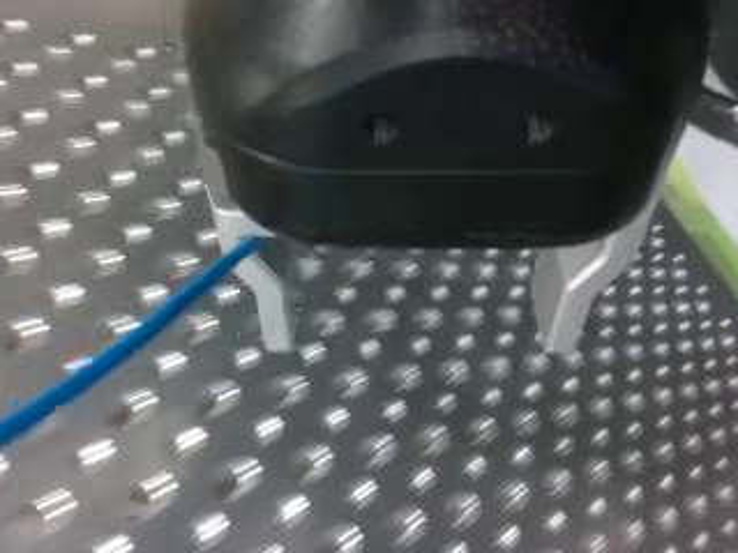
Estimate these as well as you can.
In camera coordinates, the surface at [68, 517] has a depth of 13.2 cm.
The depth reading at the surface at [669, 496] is 23.1 cm.
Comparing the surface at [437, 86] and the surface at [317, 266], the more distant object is the surface at [317, 266].
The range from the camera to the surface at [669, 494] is 23.2 cm.
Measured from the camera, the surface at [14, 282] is 15.8 cm away.
